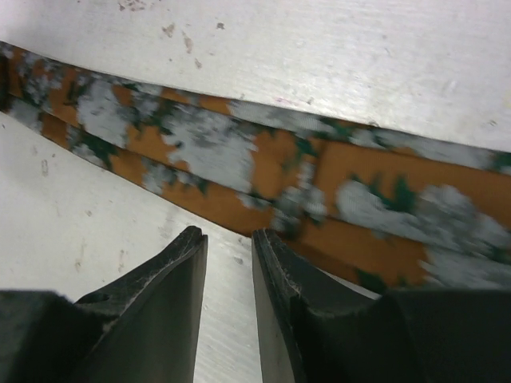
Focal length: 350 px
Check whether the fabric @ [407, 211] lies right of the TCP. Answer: yes
